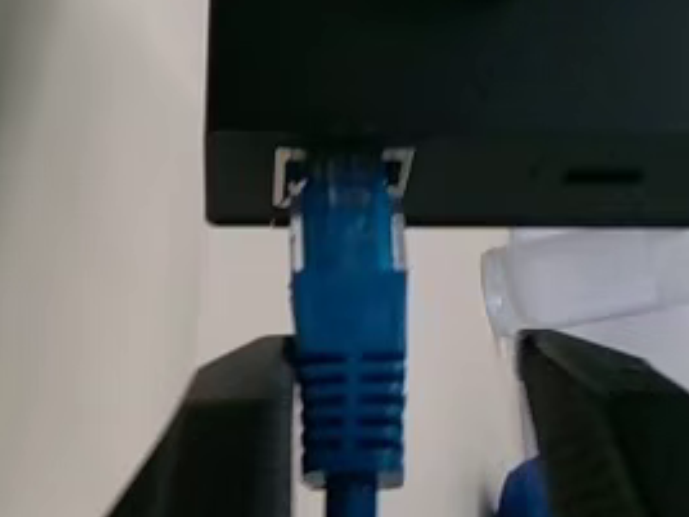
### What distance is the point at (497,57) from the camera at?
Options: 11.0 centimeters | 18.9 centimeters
11.0 centimeters

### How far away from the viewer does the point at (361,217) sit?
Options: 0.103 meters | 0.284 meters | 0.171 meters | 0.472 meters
0.103 meters

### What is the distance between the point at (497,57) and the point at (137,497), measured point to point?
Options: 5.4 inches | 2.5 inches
2.5 inches

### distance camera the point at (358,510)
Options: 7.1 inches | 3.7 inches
3.7 inches

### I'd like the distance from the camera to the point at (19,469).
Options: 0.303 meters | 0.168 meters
0.168 meters

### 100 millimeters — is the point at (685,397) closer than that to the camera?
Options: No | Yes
Yes

